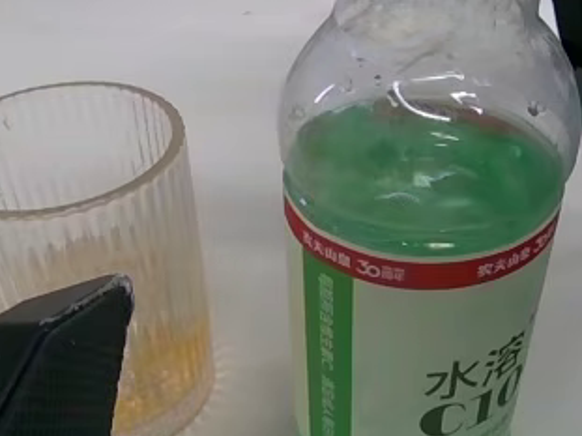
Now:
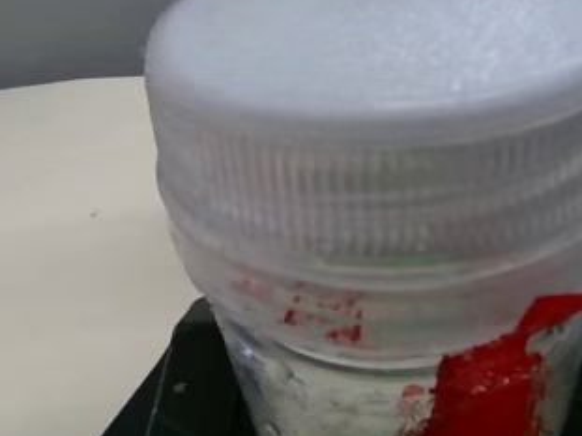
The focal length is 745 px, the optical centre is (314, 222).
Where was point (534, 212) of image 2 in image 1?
out of view
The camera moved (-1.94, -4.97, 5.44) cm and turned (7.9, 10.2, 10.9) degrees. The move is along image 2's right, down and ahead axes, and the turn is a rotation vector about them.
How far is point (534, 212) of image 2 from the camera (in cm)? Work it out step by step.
Match in image 1: out of view, so can't triangulate
Depth ~ 5.1 cm
